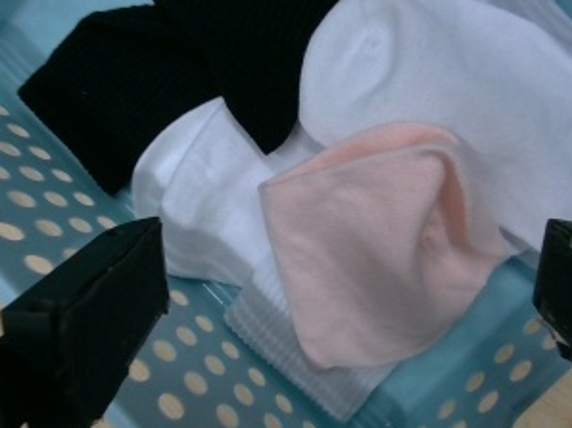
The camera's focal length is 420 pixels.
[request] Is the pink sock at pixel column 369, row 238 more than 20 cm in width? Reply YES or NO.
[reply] NO
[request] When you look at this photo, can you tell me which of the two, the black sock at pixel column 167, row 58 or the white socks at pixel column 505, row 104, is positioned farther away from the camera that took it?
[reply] the black sock
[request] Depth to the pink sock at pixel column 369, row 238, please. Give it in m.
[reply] about 0.138 m
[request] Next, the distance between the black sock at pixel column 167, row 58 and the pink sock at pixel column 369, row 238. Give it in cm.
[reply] about 12.4 cm
